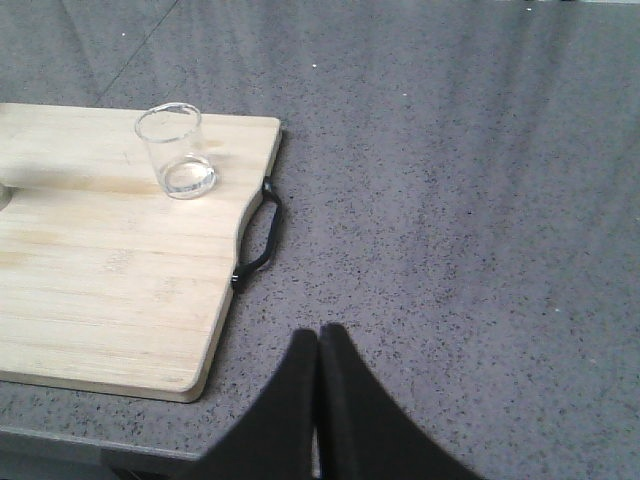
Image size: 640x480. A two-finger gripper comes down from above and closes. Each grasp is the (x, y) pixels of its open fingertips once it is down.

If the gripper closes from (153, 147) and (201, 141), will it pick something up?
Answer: No

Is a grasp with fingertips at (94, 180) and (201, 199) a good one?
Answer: No

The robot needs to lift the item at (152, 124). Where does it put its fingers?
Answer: [[131, 162], [221, 140]]

